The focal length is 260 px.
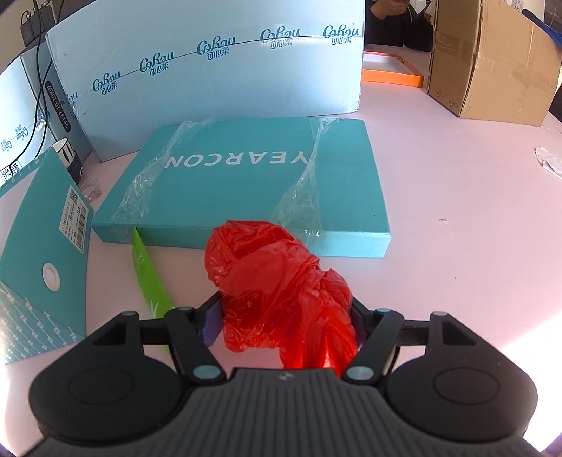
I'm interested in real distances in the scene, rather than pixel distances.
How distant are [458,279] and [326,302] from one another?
0.566ft

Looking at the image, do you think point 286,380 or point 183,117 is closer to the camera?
point 286,380

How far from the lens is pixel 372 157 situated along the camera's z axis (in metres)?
0.259

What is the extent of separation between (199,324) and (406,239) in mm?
205

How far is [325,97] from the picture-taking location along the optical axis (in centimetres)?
35.8

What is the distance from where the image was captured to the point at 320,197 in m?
0.226

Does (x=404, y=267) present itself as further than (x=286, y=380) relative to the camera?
Yes

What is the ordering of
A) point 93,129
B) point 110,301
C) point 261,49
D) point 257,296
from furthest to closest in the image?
point 93,129
point 261,49
point 110,301
point 257,296

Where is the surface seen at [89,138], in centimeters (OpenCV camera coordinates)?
(-32.7, -15.9, 32.8)

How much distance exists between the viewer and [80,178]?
330mm

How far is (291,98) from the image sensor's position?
0.354 meters

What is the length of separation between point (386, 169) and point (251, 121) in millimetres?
185

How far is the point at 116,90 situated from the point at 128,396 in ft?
1.318

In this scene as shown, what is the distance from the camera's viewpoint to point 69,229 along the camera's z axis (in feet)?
0.714

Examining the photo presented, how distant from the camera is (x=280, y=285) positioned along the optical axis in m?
0.110

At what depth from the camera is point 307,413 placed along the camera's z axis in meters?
0.043

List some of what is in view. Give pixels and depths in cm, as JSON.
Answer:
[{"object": "crumpled red plastic bag", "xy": [277, 285], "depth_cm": 11.0}, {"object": "green packet", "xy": [149, 277], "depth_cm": 19.8}, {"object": "flat teal box lid", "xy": [263, 190], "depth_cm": 23.9}, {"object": "pink table", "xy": [456, 210], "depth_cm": 24.8}]

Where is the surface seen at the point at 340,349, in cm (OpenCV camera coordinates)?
(2.2, 4.4, 9.1)
